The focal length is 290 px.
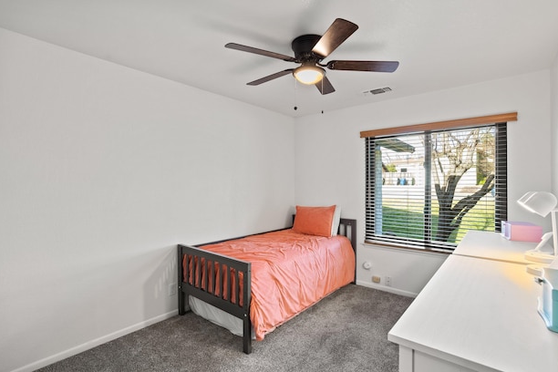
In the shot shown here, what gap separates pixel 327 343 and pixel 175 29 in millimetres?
2638

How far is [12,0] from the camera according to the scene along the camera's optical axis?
1.66 m

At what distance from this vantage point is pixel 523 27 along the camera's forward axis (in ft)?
6.28

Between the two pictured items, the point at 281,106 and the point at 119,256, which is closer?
the point at 119,256

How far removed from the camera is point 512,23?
1858mm

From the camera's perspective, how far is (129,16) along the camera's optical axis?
1811mm

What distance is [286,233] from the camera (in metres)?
3.83

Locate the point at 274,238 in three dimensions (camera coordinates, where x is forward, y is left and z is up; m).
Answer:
(3.53, 0.05, -0.65)

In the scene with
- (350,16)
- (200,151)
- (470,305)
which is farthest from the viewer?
(200,151)

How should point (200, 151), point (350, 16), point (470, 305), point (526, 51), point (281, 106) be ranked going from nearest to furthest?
point (470, 305)
point (350, 16)
point (526, 51)
point (200, 151)
point (281, 106)

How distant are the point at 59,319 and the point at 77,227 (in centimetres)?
69

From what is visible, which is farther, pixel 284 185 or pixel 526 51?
pixel 284 185

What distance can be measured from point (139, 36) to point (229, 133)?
1528mm

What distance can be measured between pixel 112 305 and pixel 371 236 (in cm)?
294

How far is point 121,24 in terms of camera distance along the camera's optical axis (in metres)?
1.89

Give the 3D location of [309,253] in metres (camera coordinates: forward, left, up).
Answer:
(2.99, -0.32, -0.71)

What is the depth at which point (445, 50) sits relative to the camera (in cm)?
222

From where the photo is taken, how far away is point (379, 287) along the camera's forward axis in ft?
11.6

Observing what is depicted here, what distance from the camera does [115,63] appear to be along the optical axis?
2.47m

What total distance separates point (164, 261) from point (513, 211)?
345 centimetres

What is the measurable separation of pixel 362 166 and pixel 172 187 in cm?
235

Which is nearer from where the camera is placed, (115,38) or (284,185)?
(115,38)

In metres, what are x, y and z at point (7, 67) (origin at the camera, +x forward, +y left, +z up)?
(1.95, 1.85, 0.80)
